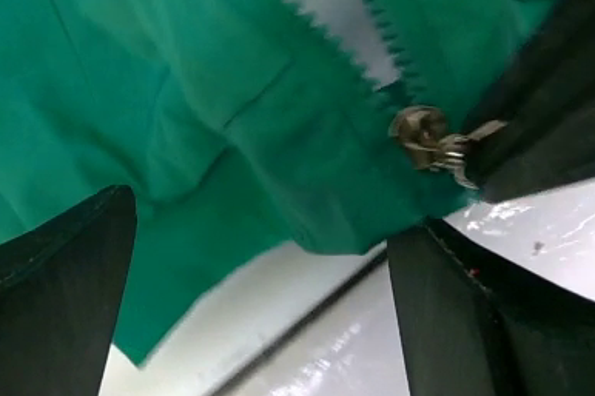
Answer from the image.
In the wrist camera image, does the green fabric located at (71,40) need to be moved right or left to be at the metal zipper slider located at (421,128)?
Answer:
right
To drag the metal zipper slider located at (421,128) across to the green fabric located at (71,40), does it go up or down in the image?
Answer:
up
Look at the green fabric located at (71,40). Is the metal zipper slider located at (421,128) closer to the camera than that, or farther?
Answer:
closer
